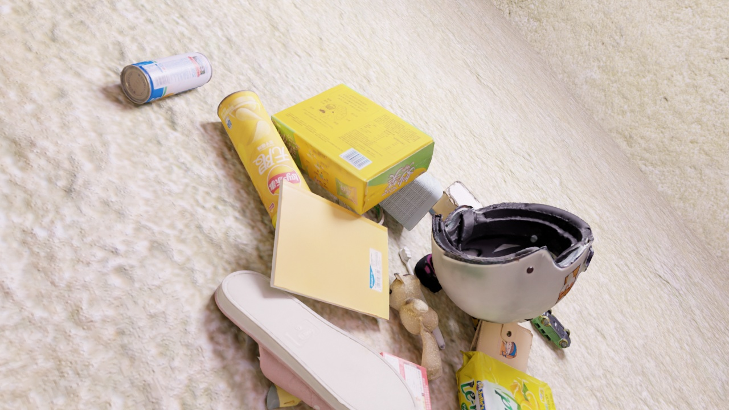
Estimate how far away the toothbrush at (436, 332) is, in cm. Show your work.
Edges: (401, 247), (442, 349)
Real size across the line of sight ≈ 17.5 cm
Size in pixels = √((442 − 401)² + (349 − 247)²) = 110 px
Focal length ≈ 520 px
Distance from the camera = focal length × real size ÷ size in pixels = 520 × 17.5 ÷ 110 = 82.7 cm
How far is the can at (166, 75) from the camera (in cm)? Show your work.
Edges: (121, 88), (211, 65)
Real size across the line of sight ≈ 13.4 cm
Size in pixels = √((211 − 121)² + (88 − 65)²) = 93 px
Distance from the camera = focal length × real size ÷ size in pixels = 520 × 13.4 ÷ 93 = 74.9 cm
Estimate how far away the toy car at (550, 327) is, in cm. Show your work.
Edges: (539, 316), (567, 347)
Real size across the line of sight ≈ 8.0 cm
Size in pixels = √((567 − 539)² + (347 − 316)²) = 42 px
Distance from the camera = focal length × real size ÷ size in pixels = 520 × 8.0 ÷ 42 = 99.0 cm
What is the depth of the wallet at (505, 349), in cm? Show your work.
Edges: (474, 334), (530, 350)
Real size across the line of sight ≈ 9.5 cm
Size in pixels = √((530 − 474)² + (350 − 334)²) = 58 px
Distance from the camera = focal length × real size ÷ size in pixels = 520 × 9.5 ÷ 58 = 85.2 cm
